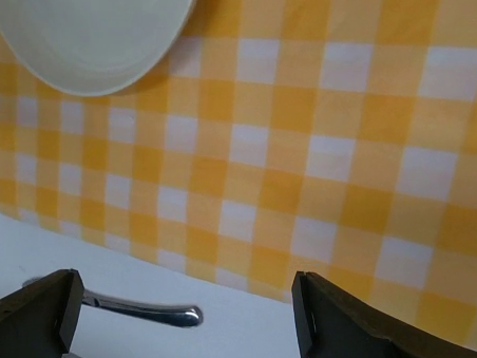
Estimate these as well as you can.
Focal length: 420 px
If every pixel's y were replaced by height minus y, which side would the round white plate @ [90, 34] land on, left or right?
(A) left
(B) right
A

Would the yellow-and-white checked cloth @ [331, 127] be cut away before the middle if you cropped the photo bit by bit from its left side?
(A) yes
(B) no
B

